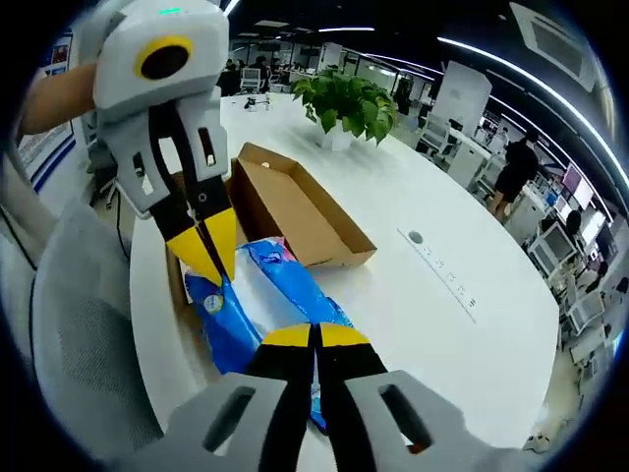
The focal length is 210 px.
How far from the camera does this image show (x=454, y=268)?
0.41 metres

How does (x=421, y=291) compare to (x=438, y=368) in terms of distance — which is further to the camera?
(x=421, y=291)

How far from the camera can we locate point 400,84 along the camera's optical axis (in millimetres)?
4332

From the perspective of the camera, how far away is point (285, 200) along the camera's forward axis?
378 mm

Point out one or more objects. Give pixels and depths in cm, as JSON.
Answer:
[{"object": "open box", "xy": [295, 211], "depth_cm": 36.4}, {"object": "table", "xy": [432, 324], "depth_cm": 30.2}, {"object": "potted plant", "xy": [346, 103], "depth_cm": 54.5}, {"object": "soft pack", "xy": [257, 295], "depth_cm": 13.6}]

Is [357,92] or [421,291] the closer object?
[421,291]

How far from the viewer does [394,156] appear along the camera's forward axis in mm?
807

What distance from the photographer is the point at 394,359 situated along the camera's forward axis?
25.5 centimetres

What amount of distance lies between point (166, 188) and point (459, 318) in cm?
47.7

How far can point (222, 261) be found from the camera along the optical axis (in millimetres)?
123

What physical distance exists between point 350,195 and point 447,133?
115.33 inches

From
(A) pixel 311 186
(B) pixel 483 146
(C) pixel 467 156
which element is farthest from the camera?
(B) pixel 483 146

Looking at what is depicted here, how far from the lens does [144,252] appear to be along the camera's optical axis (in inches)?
11.71

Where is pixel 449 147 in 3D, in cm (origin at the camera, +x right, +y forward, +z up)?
(205.6, 249.2, 129.4)

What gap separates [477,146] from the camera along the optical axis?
7.501 feet

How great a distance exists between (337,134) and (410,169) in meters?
0.33

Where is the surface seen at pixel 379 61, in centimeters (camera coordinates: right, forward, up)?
(184.9, 420.2, 489.7)

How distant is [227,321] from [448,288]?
1.401 feet
